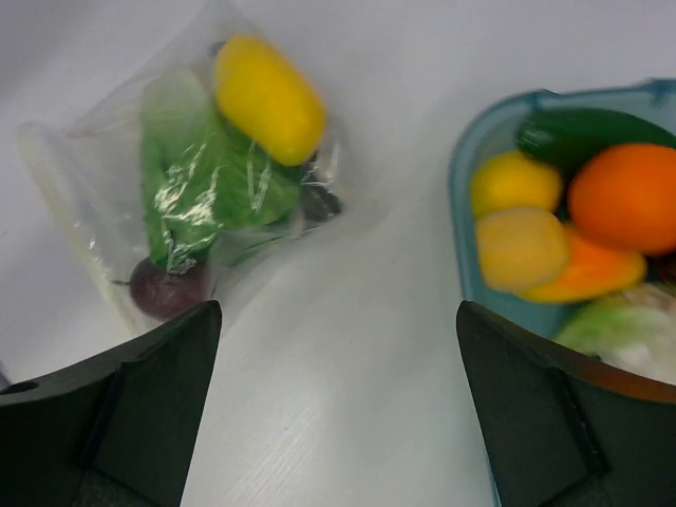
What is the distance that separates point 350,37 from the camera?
416mm

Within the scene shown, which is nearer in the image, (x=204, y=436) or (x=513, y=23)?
(x=204, y=436)

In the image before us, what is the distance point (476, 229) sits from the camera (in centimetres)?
29.6

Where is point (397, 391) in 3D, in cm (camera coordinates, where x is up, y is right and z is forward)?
(-11.4, 4.7, 35.4)

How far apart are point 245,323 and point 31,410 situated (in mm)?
310

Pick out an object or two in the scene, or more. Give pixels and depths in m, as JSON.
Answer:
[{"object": "bag", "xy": [190, 169], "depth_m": 0.306}, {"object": "cucumber", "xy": [586, 132], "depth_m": 0.298}]

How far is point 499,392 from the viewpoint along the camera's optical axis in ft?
0.367

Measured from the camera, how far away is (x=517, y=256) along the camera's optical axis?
10.84 inches

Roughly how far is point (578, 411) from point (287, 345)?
1.001 ft

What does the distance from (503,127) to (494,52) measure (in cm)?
15.0

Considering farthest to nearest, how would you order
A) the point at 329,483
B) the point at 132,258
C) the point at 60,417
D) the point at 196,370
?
the point at 132,258
the point at 329,483
the point at 196,370
the point at 60,417

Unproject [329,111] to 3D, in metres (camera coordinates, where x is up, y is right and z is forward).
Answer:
(0.142, -0.013, 0.401)

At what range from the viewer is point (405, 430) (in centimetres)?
34.8

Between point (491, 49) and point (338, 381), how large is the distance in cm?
35.7

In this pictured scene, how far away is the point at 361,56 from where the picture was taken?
1.354ft

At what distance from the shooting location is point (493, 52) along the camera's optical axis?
1.355 ft

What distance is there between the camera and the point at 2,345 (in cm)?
36.3
